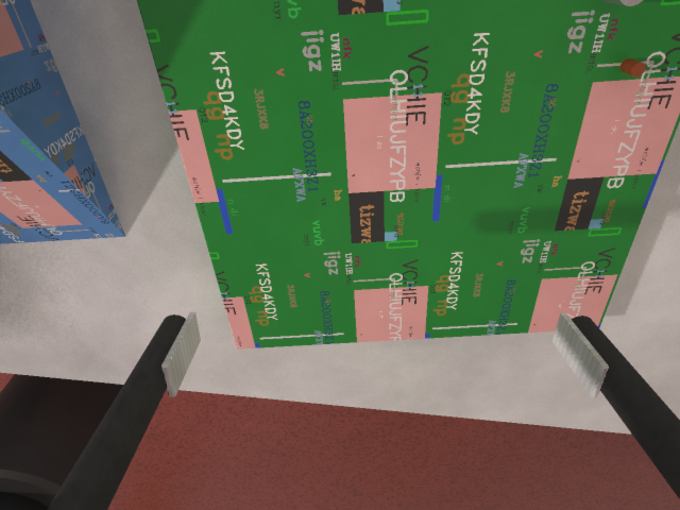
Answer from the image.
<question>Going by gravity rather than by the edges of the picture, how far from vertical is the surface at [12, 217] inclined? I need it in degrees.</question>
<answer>62°</answer>
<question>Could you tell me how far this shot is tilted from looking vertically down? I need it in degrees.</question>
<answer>35°</answer>
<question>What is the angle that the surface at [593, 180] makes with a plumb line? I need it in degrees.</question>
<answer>90°</answer>
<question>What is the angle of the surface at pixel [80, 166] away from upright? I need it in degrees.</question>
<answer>0°</answer>
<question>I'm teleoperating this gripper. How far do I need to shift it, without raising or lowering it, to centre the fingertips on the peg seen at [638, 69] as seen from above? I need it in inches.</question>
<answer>3.7 in</answer>
